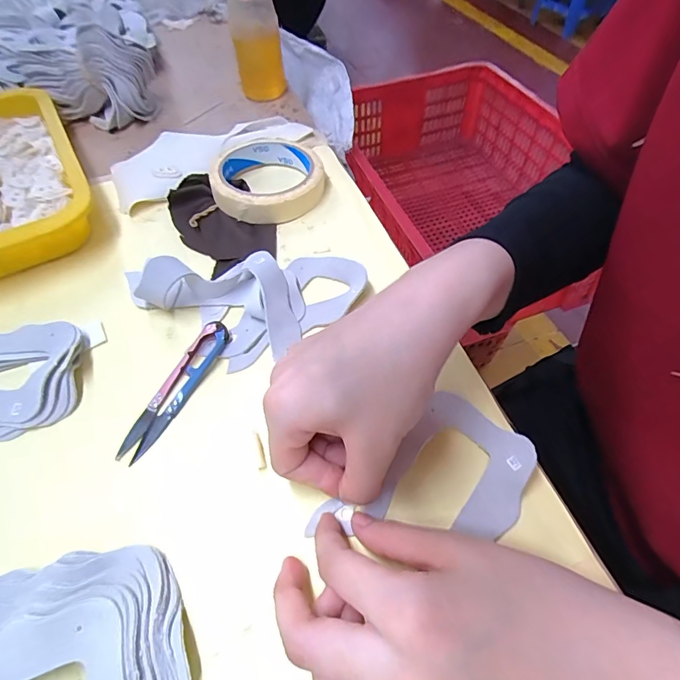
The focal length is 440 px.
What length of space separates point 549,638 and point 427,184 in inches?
39.85

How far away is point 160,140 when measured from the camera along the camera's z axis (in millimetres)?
436

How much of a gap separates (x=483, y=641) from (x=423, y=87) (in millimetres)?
1076

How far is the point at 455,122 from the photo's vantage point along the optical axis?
1.081 m

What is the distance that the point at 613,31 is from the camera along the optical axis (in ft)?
0.881

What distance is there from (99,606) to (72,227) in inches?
10.30

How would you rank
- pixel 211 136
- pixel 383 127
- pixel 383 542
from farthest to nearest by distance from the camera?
pixel 383 127
pixel 211 136
pixel 383 542

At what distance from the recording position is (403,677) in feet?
0.516

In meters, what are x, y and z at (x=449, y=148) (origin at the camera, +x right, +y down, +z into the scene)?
(0.277, -0.483, 1.116)

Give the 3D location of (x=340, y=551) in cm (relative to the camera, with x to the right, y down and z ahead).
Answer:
(0.0, 9.2, 19.3)

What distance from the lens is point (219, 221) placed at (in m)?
0.384

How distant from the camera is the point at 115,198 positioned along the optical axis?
0.412 meters

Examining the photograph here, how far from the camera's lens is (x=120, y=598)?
7.96 inches

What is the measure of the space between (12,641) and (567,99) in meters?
0.438

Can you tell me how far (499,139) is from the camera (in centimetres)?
102.2

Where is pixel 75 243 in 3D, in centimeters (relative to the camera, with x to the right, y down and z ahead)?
(-20.9, -7.6, 35.0)

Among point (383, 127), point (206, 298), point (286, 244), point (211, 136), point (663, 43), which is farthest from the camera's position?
point (383, 127)

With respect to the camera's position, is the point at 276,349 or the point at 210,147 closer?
the point at 276,349

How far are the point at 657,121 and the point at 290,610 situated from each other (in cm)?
28.5

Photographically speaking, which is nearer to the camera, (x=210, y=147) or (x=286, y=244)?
(x=286, y=244)

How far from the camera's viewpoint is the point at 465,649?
0.508ft

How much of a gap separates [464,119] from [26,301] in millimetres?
1054

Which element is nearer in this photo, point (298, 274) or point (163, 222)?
point (298, 274)
